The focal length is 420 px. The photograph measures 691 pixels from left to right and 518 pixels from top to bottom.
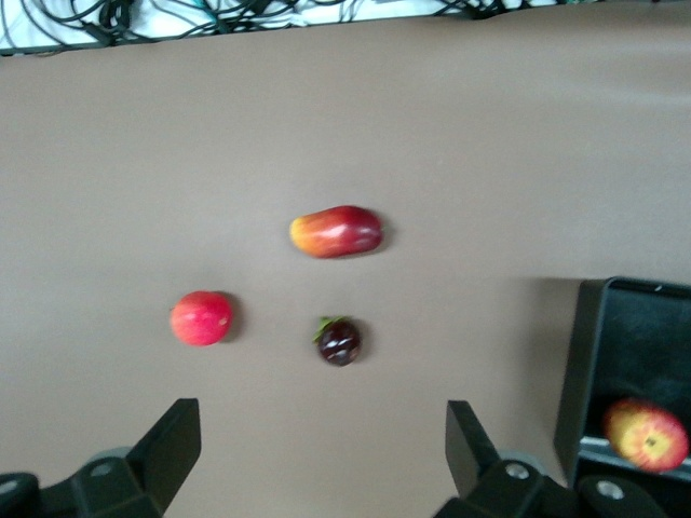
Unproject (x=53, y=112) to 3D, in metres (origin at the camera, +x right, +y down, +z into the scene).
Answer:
(-0.475, -0.243, 0.667)

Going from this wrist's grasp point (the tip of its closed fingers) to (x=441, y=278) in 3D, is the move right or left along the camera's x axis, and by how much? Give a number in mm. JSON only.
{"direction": "right", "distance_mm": 131}

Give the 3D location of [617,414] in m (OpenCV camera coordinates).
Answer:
(0.300, 0.169, 0.464)

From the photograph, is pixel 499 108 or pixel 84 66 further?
pixel 84 66

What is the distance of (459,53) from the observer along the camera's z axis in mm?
530

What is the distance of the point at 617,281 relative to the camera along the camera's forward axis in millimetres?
438

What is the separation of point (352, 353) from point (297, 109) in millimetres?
340

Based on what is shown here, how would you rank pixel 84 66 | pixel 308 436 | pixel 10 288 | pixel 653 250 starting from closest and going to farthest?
pixel 653 250 < pixel 308 436 < pixel 84 66 < pixel 10 288

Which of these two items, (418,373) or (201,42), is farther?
(201,42)

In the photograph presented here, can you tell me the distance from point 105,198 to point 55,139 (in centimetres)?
13.3

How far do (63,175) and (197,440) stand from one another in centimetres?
69.0

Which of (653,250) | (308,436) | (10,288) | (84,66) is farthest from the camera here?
(10,288)

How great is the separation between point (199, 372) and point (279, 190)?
0.30 m

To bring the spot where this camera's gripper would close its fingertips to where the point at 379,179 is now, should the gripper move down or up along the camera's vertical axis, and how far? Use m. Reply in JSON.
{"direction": "up", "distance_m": 0.174}

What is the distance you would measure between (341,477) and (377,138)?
0.47 metres

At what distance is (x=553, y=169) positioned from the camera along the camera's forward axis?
0.51 metres

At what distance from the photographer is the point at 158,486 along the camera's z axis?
0.12 m

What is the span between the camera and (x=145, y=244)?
0.64 m

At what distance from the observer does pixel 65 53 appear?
0.66 meters

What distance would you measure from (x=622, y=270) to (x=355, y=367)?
1.168ft

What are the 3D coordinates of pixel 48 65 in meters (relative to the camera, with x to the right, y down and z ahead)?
(-0.482, -0.318, 0.665)

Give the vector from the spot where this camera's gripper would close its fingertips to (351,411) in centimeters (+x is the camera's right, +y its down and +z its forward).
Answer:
(1.4, 14.4, 41.6)

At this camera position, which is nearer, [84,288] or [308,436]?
[308,436]

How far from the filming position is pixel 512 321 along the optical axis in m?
0.53

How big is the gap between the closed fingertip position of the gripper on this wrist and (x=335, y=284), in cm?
41.5

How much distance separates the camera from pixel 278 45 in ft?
1.91

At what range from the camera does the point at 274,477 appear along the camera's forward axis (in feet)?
2.00
